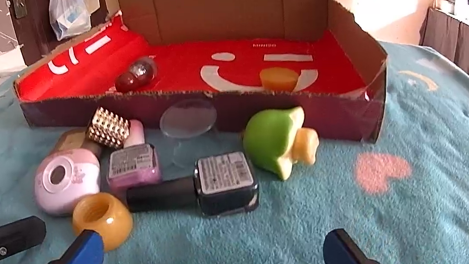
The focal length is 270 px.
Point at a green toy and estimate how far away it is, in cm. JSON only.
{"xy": [276, 140], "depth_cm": 15.6}
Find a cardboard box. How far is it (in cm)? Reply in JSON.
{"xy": [217, 22], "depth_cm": 39.3}
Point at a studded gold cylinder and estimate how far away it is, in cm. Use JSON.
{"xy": [108, 129], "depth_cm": 18.9}
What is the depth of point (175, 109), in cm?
18.2
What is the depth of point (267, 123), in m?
0.162
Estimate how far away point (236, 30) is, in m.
0.393
